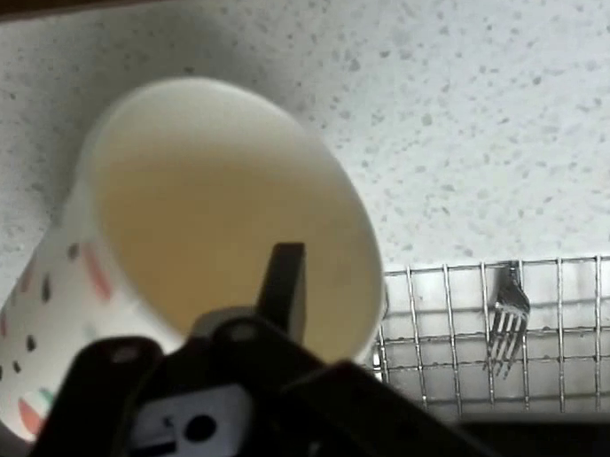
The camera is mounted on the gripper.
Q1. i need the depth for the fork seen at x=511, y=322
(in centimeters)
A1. around 47.6 centimeters

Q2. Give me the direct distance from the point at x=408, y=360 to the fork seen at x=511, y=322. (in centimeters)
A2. around 9.1 centimeters

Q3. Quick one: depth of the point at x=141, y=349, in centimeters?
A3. around 11.2 centimeters

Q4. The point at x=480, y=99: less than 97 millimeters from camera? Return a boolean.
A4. false

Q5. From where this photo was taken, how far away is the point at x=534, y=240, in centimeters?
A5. around 21.3 centimeters

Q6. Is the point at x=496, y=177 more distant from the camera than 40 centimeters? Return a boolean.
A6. false

